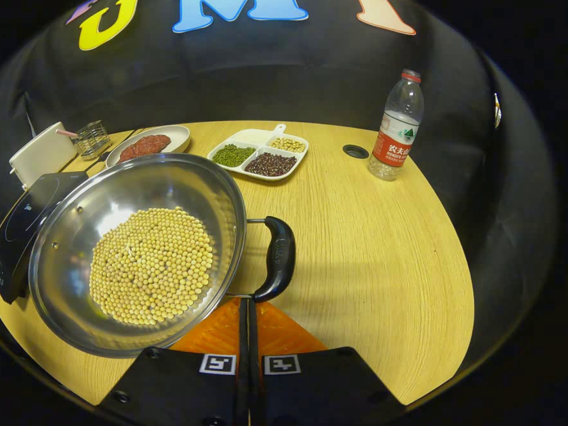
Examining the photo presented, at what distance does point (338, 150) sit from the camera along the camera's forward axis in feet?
1.341

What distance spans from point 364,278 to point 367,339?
7.7 cm

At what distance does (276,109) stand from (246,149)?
0.751 ft

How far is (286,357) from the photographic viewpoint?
0.211 ft

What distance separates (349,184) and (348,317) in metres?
0.229

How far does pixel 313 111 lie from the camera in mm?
492

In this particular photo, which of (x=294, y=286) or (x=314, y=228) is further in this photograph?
(x=314, y=228)

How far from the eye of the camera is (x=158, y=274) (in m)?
0.181

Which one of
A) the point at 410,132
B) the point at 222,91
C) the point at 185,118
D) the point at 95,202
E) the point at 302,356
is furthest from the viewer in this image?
the point at 185,118

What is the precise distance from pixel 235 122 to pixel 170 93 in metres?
0.237

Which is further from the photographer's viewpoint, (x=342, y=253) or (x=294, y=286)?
(x=342, y=253)

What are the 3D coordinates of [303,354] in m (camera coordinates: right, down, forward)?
(0.011, 0.066, 0.066)

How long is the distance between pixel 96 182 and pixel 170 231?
0.148 meters

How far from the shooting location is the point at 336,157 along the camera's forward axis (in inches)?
15.17

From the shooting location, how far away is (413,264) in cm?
22.1

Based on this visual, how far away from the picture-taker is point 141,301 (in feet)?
0.512

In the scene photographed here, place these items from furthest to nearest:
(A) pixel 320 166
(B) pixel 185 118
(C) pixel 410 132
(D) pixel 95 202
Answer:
(B) pixel 185 118 → (A) pixel 320 166 → (C) pixel 410 132 → (D) pixel 95 202

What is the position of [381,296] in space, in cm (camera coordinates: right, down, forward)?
(11.2, 10.2, 19.2)

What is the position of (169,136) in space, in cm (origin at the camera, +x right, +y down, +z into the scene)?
(-28.1, -22.4, 42.6)

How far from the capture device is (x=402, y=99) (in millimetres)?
232

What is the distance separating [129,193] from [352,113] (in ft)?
1.844

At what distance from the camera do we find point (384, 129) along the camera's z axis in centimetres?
28.7

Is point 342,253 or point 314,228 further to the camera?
point 314,228
